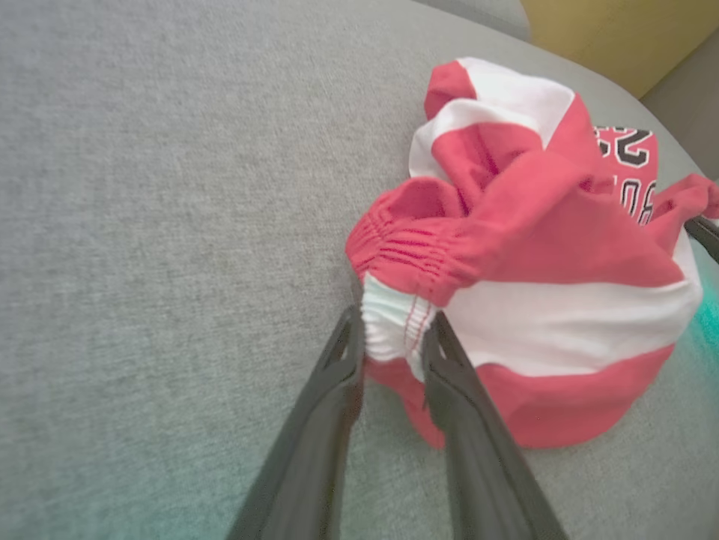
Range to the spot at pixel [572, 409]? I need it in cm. Roughly 11.8 centimeters
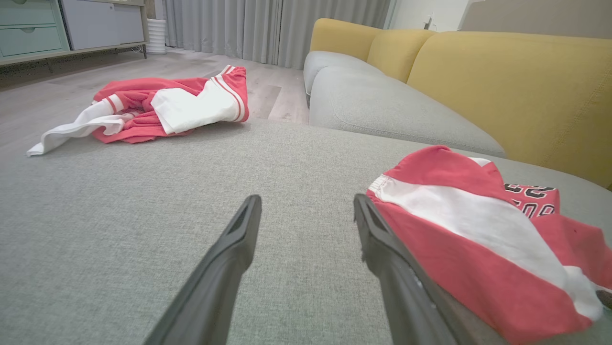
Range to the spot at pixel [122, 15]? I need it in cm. Roughly 194.8 centimeters
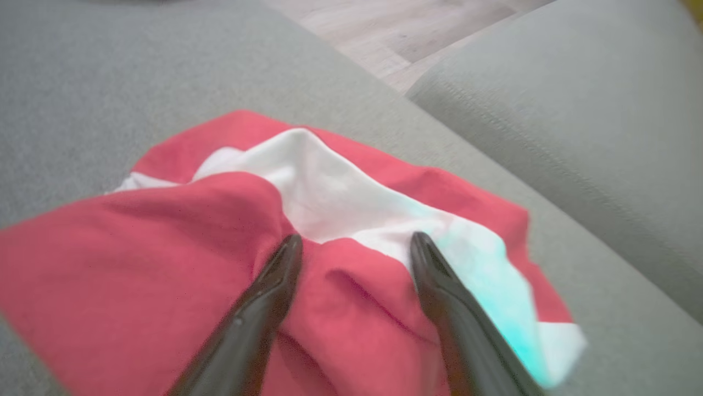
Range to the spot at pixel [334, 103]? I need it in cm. Roughly 22.4 centimeters
